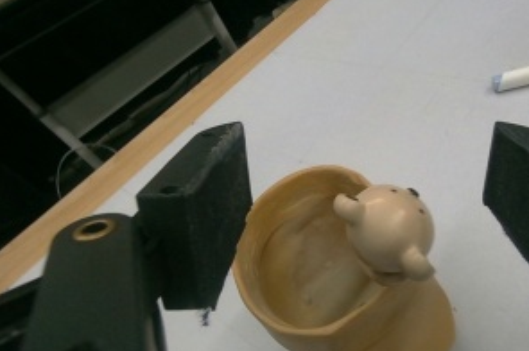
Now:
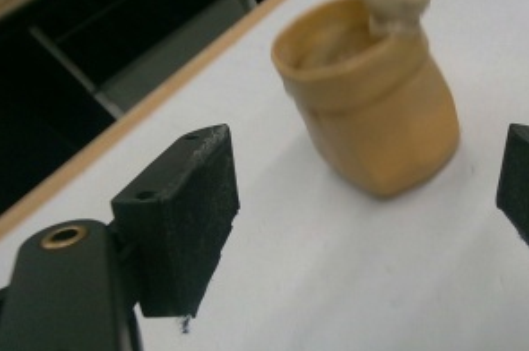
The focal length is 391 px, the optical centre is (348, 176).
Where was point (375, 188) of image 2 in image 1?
out of view
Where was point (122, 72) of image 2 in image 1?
[74, 93]
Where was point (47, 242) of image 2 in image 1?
on the gripper
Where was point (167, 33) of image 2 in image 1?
[124, 51]
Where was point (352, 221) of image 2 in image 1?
out of view
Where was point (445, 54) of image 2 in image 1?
[432, 186]
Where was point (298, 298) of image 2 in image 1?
out of view
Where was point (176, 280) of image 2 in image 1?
on the gripper
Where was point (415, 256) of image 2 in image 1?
out of view
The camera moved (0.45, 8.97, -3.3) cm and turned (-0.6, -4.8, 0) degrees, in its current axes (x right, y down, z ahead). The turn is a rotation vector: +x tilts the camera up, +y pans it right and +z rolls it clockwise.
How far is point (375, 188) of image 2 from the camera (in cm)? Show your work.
Same point in image 1: out of view, so can't triangulate
Estimated depth ~ 19.9 cm
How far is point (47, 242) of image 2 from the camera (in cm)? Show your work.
Same point in image 1: it moves with the camera, so can't triangulate
Estimated depth ~ 6.9 cm
